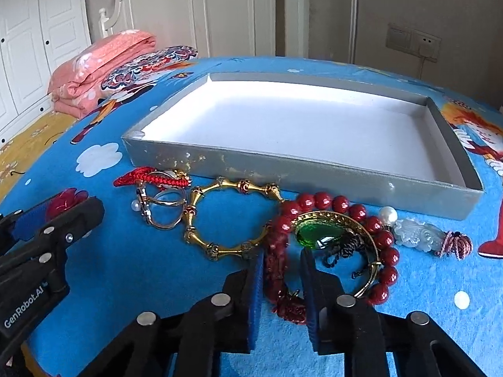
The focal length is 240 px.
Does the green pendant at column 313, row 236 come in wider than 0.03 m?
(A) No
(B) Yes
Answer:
A
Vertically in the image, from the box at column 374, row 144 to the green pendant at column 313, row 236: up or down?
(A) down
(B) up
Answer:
A
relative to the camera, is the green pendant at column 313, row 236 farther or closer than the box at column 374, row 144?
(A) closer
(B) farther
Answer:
A
